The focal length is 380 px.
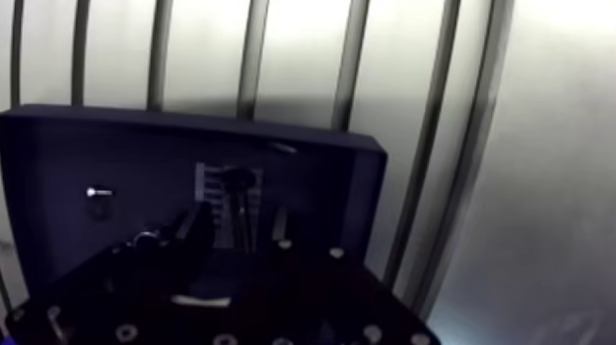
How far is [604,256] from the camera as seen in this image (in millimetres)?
228

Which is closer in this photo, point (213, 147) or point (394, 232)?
point (213, 147)

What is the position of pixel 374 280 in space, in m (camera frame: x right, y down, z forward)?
(0.021, 0.034, 0.114)

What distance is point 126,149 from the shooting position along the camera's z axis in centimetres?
18.8

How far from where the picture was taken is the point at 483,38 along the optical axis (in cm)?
18.5

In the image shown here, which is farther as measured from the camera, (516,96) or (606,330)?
(606,330)

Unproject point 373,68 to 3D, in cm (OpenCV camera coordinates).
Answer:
(3.3, -5.4, 18.8)

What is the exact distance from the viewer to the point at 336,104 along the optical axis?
0.652 feet

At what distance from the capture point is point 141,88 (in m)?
0.18

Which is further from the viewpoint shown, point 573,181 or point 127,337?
point 573,181

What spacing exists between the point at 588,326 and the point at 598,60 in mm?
239

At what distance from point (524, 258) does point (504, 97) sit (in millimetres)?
113

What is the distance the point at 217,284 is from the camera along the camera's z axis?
218mm

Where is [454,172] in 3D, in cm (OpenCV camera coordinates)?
(8.7, 0.0, 21.2)

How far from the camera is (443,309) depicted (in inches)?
9.04

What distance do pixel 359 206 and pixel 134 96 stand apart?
0.13m

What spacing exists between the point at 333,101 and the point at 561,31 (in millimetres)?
143

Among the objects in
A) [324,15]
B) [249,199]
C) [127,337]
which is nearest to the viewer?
[127,337]

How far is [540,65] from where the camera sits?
0.18m

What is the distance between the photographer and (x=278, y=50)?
0.18m

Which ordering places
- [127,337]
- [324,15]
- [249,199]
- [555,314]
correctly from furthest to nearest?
[555,314] > [249,199] > [324,15] > [127,337]

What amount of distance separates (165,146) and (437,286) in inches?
7.22

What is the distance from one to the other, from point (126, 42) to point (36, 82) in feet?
0.22
